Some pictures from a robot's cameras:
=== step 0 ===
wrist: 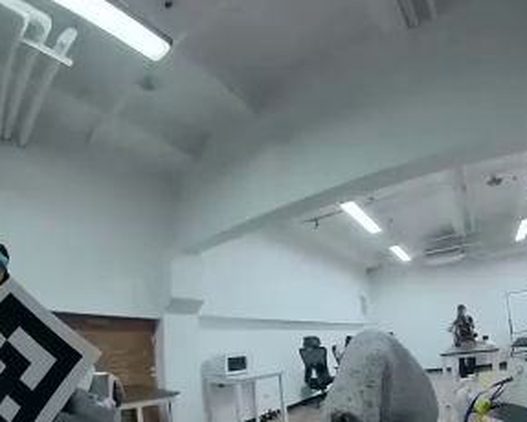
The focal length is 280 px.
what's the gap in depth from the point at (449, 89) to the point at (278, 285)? 2.64 m
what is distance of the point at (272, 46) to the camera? 2.39 m
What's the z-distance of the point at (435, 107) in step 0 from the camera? 1.62 m
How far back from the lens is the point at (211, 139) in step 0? 3.26 m
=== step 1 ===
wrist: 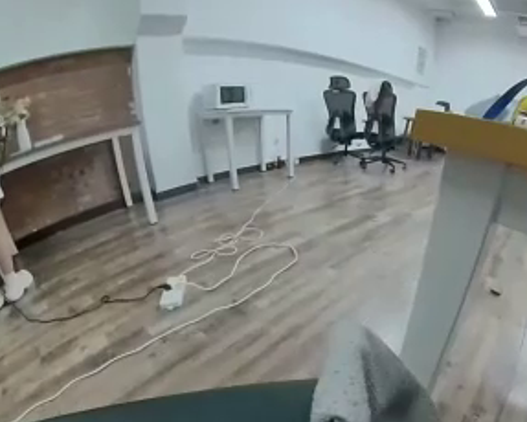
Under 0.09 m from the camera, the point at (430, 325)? No
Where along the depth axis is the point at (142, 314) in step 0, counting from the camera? 2.69 m
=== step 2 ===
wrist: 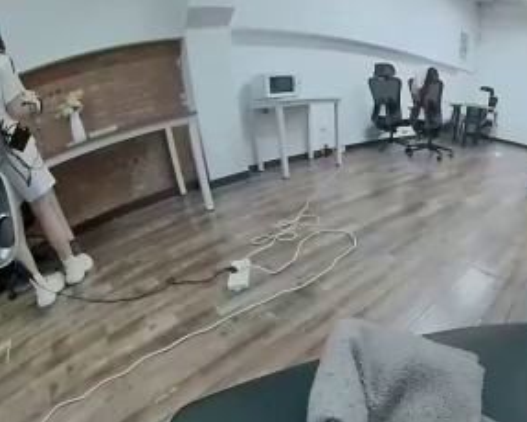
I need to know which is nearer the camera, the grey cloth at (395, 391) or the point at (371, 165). The grey cloth at (395, 391)
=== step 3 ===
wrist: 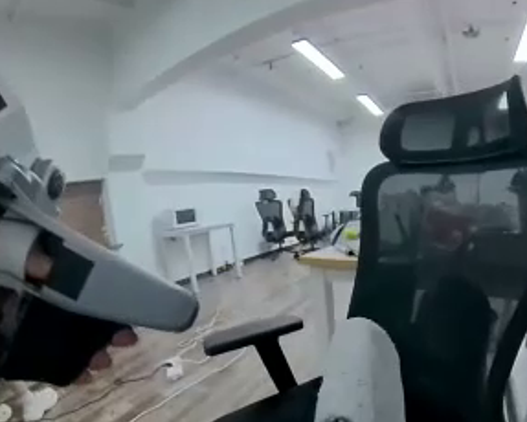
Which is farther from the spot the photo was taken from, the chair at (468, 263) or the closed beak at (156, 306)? The chair
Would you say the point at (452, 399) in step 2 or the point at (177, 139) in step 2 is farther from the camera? The point at (177, 139) in step 2
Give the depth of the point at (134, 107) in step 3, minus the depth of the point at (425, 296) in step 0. -1.83 m
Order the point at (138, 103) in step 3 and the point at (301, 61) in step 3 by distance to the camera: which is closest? The point at (138, 103) in step 3
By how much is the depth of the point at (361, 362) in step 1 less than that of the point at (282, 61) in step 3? 4.25 m
